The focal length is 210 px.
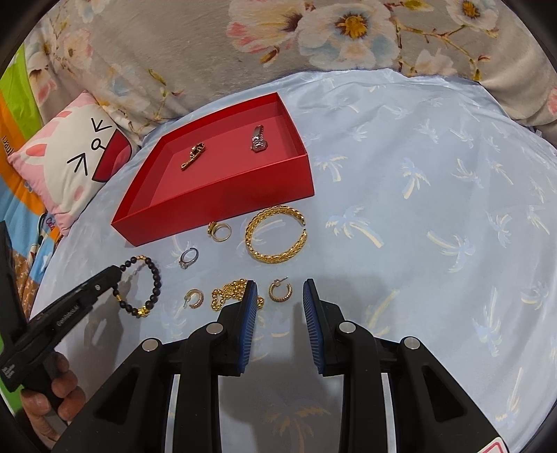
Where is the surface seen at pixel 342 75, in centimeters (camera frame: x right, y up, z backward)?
(12.8, 32.9, -34.4)

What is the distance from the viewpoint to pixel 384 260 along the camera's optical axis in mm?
155

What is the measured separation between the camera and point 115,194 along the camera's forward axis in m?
0.37

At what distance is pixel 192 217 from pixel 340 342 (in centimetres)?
19.3

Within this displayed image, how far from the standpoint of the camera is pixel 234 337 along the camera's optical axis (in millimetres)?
75

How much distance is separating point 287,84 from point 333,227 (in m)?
0.39

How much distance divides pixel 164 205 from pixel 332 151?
0.21 meters

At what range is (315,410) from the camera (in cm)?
10.2

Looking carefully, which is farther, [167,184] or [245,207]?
[167,184]

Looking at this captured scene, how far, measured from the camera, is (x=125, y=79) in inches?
13.93

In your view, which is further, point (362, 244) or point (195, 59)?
point (195, 59)

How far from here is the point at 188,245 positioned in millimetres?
216

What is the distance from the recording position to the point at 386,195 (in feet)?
0.63

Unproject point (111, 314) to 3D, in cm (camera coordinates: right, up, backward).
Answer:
(-19.7, -9.4, -18.2)

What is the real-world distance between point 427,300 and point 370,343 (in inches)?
3.66

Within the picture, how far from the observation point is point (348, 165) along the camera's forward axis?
23.2cm
